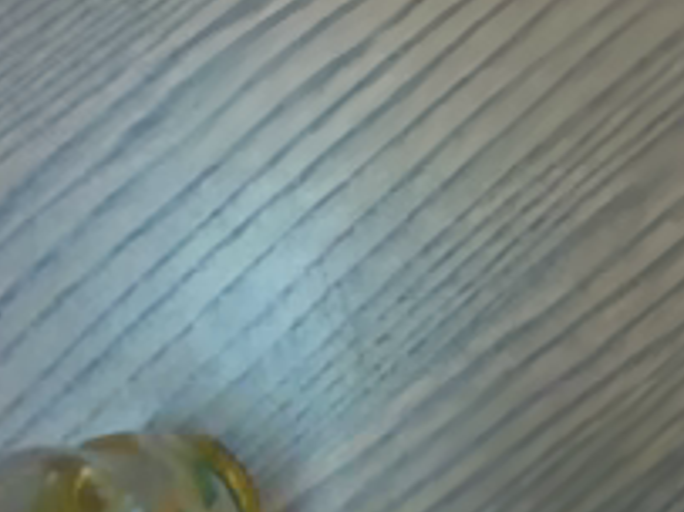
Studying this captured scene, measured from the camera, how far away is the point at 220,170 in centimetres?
34.3

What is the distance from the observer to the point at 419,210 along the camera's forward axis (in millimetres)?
338

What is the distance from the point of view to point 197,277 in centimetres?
34.0

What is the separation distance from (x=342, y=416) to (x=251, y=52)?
0.367 feet

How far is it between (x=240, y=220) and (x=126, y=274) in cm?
3.6

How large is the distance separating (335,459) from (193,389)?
0.045 m

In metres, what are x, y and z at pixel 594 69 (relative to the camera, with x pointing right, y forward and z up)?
(0.079, 0.341, 0.059)

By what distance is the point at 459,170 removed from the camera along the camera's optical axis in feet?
1.112

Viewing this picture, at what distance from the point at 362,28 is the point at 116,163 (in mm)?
82

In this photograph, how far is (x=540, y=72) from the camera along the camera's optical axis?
341mm

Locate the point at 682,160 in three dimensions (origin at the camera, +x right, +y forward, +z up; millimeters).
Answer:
(107, 335, 31)

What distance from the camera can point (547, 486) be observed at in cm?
32.5

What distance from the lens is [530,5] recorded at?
0.344 meters

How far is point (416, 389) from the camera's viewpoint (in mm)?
331

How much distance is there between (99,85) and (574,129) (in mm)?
140

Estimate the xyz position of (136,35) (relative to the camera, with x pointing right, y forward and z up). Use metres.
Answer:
(-0.057, 0.350, 0.064)

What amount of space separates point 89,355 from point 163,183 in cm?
5.4

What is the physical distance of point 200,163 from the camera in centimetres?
34.4
